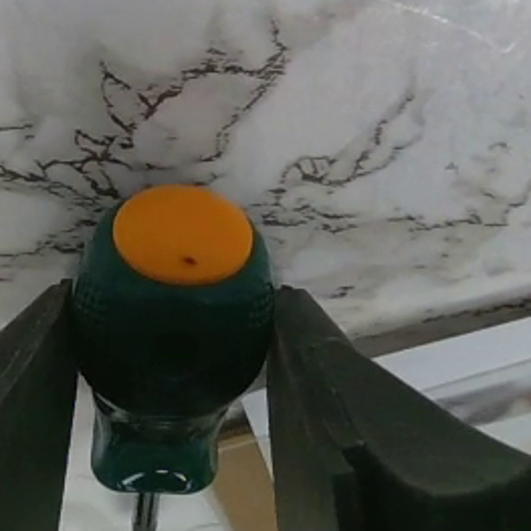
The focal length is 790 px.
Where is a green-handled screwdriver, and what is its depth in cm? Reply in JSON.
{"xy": [172, 295], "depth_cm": 12.3}
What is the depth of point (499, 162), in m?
0.144
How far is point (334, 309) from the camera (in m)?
0.160
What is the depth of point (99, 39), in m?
0.127
